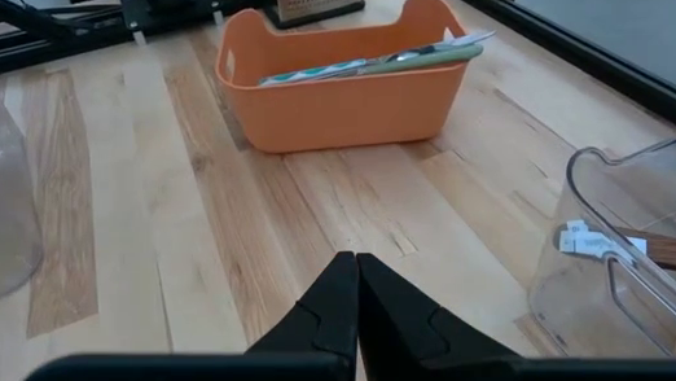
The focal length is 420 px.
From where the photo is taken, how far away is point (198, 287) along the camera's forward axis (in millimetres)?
285

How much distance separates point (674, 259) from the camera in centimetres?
22.0

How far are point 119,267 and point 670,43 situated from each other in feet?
8.96

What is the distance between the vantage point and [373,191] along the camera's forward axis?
342 millimetres

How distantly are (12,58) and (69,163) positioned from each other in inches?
9.45

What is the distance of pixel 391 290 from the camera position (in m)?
0.08

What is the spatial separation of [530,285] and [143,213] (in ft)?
0.96

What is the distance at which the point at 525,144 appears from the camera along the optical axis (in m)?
0.38

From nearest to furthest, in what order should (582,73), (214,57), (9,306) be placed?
(9,306) < (582,73) < (214,57)

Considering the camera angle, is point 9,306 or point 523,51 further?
point 523,51

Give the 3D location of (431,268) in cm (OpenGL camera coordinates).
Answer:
(6.4, -5.4, -29.0)

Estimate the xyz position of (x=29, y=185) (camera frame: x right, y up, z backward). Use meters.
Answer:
(-0.274, 0.004, -0.358)

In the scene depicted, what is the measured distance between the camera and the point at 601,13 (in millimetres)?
2439

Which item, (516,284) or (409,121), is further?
(409,121)

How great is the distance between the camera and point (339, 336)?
6.4 centimetres

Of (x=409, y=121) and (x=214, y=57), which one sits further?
(x=214, y=57)

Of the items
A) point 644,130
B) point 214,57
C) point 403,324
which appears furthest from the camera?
point 214,57

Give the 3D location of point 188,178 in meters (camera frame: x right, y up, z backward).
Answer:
(-0.130, 0.011, -0.361)

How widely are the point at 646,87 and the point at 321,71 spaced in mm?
299

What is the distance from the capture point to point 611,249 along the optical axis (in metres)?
0.18

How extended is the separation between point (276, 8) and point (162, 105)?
9.72 inches

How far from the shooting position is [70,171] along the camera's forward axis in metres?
0.37
